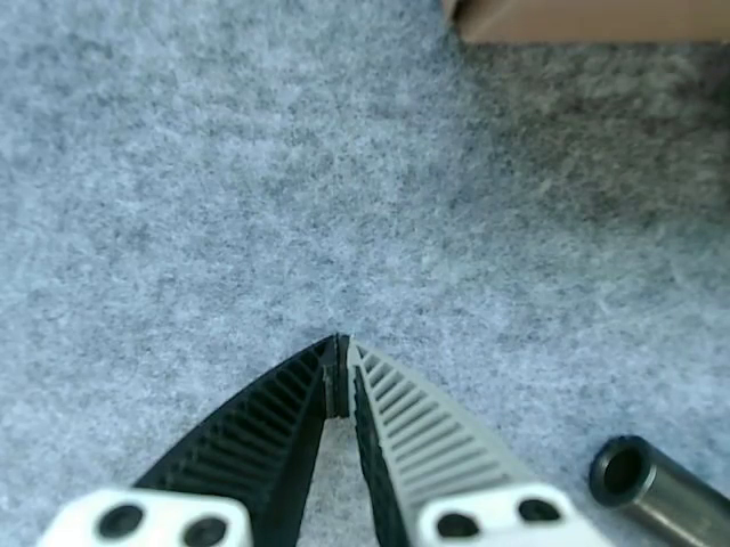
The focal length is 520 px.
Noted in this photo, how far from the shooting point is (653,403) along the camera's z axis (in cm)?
11.2

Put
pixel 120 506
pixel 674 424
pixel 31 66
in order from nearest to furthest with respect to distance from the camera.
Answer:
1. pixel 120 506
2. pixel 31 66
3. pixel 674 424

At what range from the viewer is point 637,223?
10.0cm

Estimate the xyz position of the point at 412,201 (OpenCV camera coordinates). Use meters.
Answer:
(0.011, -0.013, 0.100)

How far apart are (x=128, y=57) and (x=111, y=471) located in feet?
0.29

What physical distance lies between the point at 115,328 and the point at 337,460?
57 mm

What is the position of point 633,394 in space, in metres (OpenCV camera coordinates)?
(0.059, 0.027, 0.112)

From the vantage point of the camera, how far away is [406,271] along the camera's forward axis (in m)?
0.10

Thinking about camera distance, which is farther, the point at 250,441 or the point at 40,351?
the point at 40,351

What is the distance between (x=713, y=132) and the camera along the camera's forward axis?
0.312 feet

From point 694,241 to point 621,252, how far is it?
0.01 metres

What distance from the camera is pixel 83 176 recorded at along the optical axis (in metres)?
0.10

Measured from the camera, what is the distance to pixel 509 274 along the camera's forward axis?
0.10 meters

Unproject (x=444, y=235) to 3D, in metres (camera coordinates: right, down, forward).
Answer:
(0.017, -0.006, 0.101)

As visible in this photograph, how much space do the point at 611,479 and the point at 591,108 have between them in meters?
0.08

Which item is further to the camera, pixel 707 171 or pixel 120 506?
pixel 707 171

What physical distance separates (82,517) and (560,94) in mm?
99

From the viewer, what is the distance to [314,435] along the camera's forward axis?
100 millimetres

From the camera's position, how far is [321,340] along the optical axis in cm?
10.7

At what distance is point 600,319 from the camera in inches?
4.19

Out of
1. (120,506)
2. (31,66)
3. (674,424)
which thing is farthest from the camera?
(674,424)

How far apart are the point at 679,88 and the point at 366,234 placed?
62 millimetres
